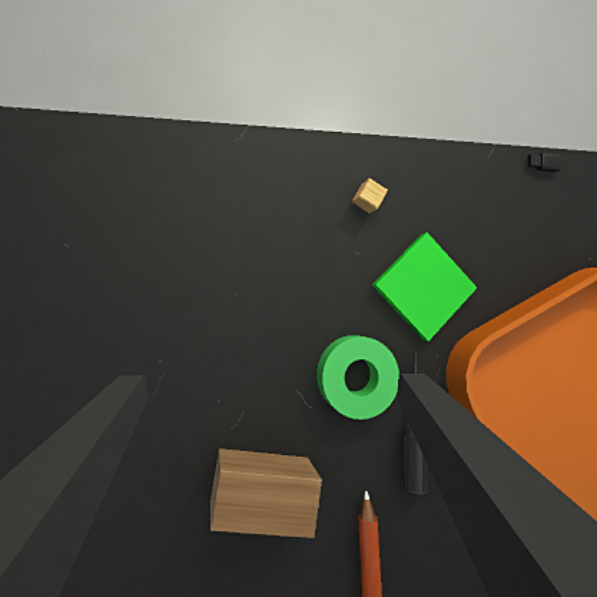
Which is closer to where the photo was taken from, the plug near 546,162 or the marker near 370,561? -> The marker, it seems.
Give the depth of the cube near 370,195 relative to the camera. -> The cube near 370,195 sits about 36.3 cm away.
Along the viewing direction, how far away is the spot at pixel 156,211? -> Estimated at 34.1 cm.
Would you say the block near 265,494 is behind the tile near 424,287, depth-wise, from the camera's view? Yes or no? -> No.
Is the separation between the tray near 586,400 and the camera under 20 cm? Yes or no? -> No.
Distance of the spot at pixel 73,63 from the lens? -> About 87.6 cm.
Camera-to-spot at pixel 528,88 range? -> Estimated at 115.2 cm.
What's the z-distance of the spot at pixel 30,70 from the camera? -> Approximately 85.5 cm.
